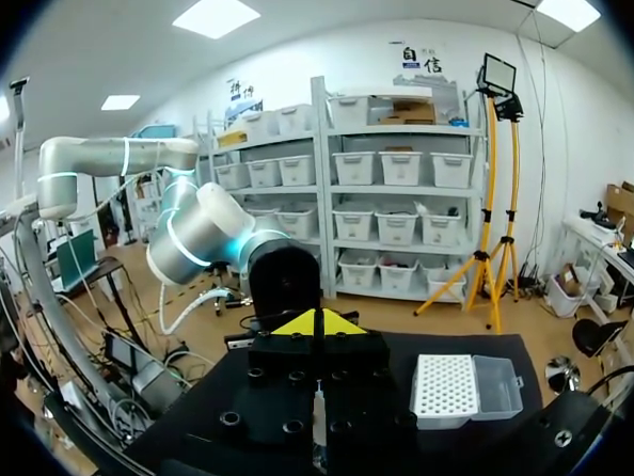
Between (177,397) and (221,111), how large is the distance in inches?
114.18

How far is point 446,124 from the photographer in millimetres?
1513

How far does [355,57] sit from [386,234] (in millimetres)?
1681

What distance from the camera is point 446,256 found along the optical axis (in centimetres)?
170.6

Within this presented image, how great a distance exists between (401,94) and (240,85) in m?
1.918

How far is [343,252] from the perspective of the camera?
1.997 metres

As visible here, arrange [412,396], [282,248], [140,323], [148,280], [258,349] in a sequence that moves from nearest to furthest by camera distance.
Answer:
[258,349], [282,248], [412,396], [140,323], [148,280]

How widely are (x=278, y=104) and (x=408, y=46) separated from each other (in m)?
1.458

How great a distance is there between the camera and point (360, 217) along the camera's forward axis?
1.579 metres

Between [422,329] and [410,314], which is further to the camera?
[410,314]

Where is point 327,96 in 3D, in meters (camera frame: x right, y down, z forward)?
(0.075, -1.091, 1.498)

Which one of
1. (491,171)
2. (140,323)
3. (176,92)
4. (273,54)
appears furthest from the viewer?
(176,92)

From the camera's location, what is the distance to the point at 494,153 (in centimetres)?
98.4

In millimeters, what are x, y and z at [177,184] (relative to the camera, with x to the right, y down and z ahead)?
(-320, -120, 435)

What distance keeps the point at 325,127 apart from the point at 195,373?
6.231 ft

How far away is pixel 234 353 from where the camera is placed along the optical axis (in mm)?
442

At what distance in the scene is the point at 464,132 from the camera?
1108mm

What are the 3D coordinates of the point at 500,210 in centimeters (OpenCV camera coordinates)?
(161.7, -22.4, 149.8)

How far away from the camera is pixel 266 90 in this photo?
2033mm

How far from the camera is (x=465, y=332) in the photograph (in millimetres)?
1264

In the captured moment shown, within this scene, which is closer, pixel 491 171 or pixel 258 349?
pixel 258 349

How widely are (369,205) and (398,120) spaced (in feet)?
2.414

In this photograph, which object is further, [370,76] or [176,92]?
[176,92]
